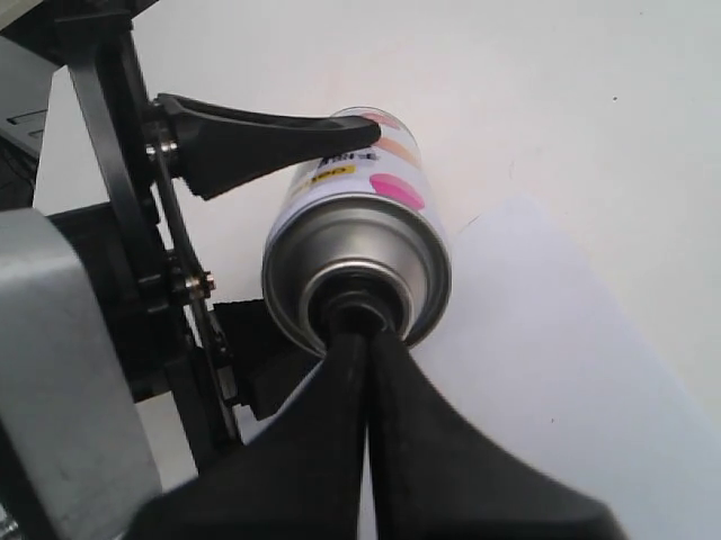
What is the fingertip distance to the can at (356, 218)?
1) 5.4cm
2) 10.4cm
1
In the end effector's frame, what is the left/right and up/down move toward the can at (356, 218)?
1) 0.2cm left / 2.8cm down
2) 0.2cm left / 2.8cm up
2
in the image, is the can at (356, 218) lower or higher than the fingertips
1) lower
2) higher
2
